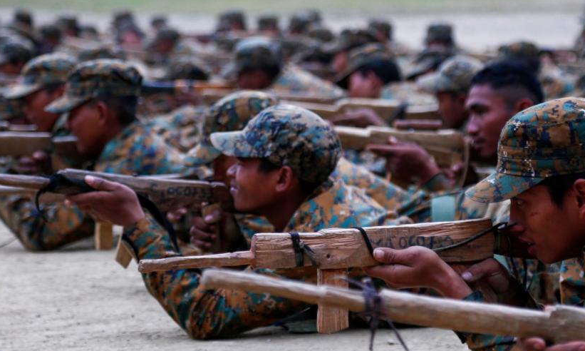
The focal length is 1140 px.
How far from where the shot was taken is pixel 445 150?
6.81 m

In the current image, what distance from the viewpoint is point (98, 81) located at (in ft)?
21.6

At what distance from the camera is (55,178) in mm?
4568

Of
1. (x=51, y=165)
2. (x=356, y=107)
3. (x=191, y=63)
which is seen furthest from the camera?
(x=191, y=63)

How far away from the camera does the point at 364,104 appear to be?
873 cm

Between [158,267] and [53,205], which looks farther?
[53,205]

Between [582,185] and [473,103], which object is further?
[473,103]

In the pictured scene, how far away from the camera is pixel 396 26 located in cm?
2942

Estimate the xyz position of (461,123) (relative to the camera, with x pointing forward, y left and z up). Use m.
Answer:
(7.73, -1.15, 0.35)

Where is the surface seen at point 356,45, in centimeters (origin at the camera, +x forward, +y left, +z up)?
(1389, -78, 158)

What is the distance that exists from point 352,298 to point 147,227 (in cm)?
226

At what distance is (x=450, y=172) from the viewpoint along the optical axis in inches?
261

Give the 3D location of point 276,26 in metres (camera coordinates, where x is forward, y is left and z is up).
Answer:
(21.04, 0.30, 2.75)

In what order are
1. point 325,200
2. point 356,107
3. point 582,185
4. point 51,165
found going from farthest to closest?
point 356,107
point 51,165
point 325,200
point 582,185

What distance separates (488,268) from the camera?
3.61 metres

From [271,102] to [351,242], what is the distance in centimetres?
240

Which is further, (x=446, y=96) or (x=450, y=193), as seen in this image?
(x=446, y=96)

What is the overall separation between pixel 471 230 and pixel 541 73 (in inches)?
296

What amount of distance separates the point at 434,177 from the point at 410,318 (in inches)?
168

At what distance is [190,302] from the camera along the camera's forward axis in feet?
15.8

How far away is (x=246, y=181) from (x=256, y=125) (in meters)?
0.24

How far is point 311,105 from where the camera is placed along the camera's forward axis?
8.88m

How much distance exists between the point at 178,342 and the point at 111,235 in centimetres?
101
